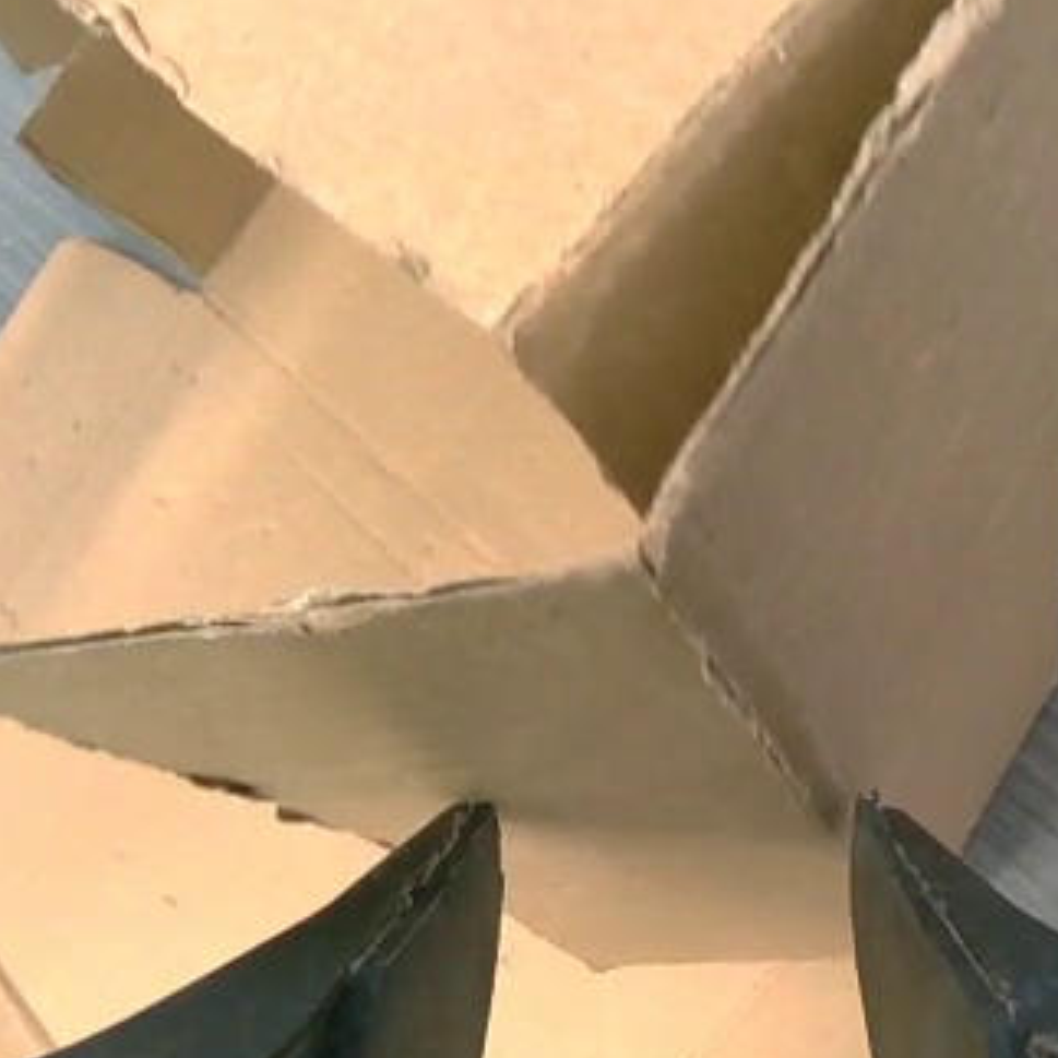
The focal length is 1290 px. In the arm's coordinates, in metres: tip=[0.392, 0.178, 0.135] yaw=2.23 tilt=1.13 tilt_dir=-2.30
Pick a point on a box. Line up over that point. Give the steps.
Box: at (473, 483)
Spot straight below the gripper: (664, 823)
Error right in the image ≈ -0.099 m
Error up in the image ≈ 0.099 m
Image right, in the arm's axes = (cos(yaw), sin(yaw)) = (cos(2.23), sin(2.23)) = (-0.612, 0.790)
Image up, in the arm's axes = (-sin(yaw), cos(yaw)) = (-0.790, -0.612)
Move = error right · image right + error up · image up = -0.099 · (-0.612, 0.790) + 0.099 · (-0.790, -0.612) = (-0.018, -0.139) m
Target = tip + move = (0.392, 0.178) + (-0.018, -0.139) = (0.374, 0.039) m
Length of the move = √((-0.018)² + (-0.139)²) = 0.140 m
Lined up before the move (within 0.02 m)? 0.140 ≥ 0.02, so no
